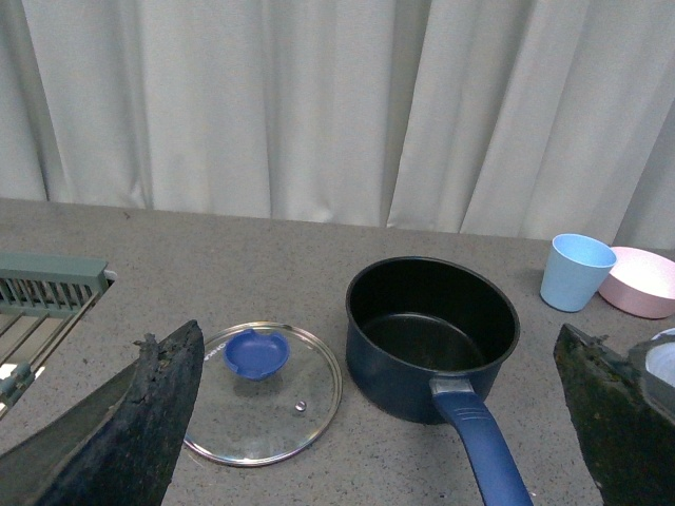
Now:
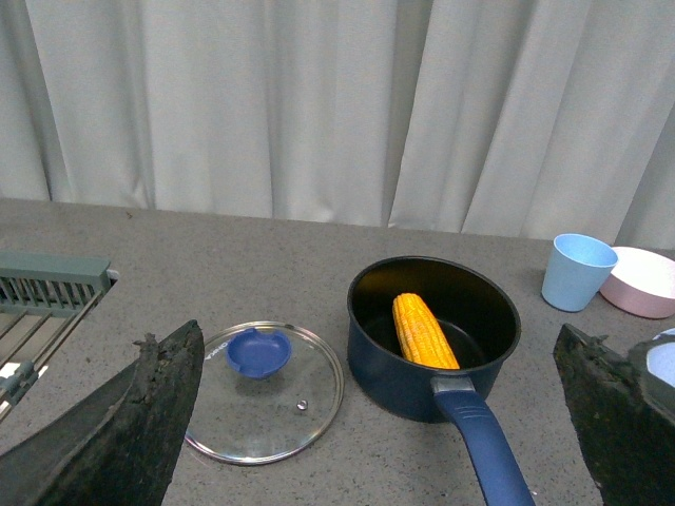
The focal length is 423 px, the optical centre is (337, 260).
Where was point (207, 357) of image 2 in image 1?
[205, 358]
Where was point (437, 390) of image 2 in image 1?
[435, 391]
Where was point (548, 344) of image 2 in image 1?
[548, 344]
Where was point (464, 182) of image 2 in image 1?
[463, 182]
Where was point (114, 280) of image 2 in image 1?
[111, 281]
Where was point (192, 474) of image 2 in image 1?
[190, 476]
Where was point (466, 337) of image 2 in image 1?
[465, 338]
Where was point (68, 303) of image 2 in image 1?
[65, 303]
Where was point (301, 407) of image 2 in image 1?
[299, 408]
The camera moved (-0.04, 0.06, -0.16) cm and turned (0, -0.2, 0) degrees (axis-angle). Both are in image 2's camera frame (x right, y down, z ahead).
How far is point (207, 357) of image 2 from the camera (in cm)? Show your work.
In image 1: (205, 358)
Lens distortion: small
With the camera's turn undone = (205, 358) rotated by (0, 0.2, 0) degrees = (207, 358)
Parallax in y = 358 − 357 = 1 px, too small to triangulate
Depth ≈ 44.8 cm
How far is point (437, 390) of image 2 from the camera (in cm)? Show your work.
In image 1: (435, 391)
Lens distortion: small
With the camera's turn undone = (435, 391) rotated by (0, 0.2, 0) degrees = (437, 391)
Parallax in y = 391 − 390 = 1 px, too small to triangulate
Depth ≈ 34.0 cm
